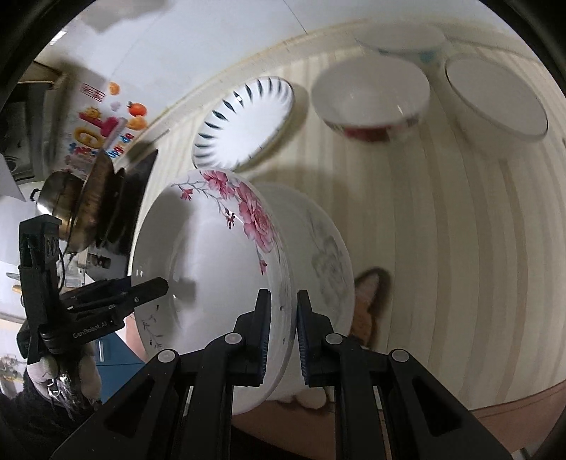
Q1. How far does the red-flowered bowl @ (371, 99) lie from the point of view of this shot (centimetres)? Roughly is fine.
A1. Roughly 21 cm from the viewpoint.

